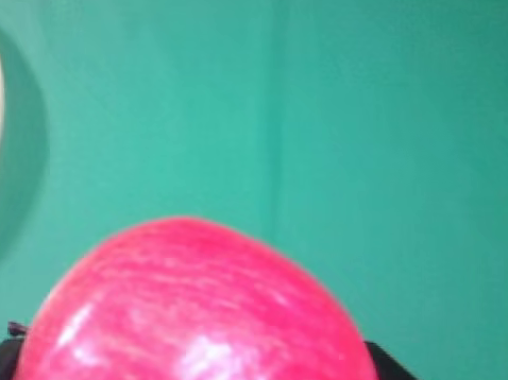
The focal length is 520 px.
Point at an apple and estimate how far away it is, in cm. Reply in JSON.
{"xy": [191, 365], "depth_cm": 7.6}
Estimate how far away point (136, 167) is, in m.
0.261
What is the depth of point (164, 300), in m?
0.082
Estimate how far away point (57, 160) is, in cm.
26.2
